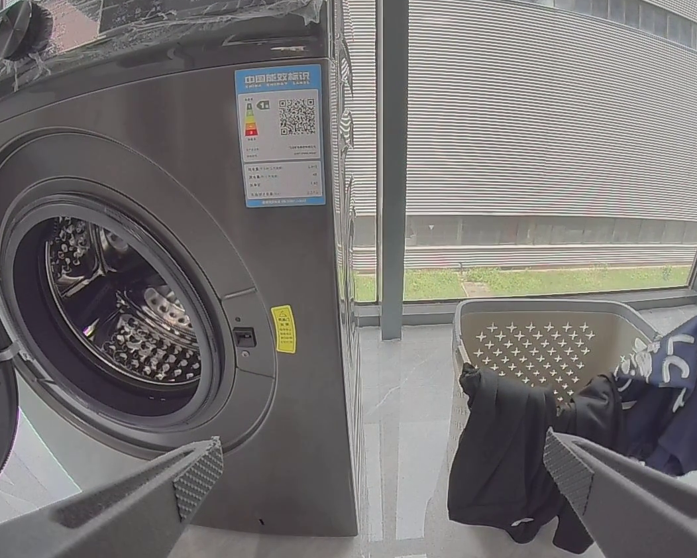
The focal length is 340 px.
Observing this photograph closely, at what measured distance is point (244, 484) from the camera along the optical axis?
466 mm

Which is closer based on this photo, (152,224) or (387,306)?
(152,224)

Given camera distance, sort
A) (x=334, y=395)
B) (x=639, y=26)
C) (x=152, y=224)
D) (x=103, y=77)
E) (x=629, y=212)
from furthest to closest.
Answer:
(x=629, y=212) → (x=639, y=26) → (x=334, y=395) → (x=152, y=224) → (x=103, y=77)

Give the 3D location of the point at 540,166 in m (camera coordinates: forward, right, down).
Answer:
(0.997, 0.631, -0.371)

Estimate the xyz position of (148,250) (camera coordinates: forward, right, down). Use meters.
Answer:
(0.305, -0.192, -0.026)

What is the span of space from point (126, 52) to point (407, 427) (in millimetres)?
850

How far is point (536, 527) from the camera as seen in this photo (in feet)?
1.522

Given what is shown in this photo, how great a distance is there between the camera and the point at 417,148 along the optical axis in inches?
39.00

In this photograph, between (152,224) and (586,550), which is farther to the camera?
(586,550)

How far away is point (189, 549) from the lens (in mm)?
520

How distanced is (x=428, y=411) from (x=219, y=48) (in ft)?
2.795

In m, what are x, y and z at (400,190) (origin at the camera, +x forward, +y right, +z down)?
(0.909, 0.140, -0.241)

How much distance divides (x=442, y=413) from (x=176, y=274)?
2.391 ft

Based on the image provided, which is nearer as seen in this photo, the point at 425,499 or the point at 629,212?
the point at 425,499

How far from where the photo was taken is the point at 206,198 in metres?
0.281

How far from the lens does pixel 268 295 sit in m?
0.318

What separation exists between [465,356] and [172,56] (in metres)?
0.501

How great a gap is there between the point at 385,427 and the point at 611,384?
53.5cm

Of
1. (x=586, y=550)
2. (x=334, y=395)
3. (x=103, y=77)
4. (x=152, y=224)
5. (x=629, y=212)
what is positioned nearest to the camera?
(x=103, y=77)

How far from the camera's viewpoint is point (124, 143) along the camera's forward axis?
0.856 feet

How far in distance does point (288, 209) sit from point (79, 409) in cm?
48.0

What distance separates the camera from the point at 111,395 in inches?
17.72

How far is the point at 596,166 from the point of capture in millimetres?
985
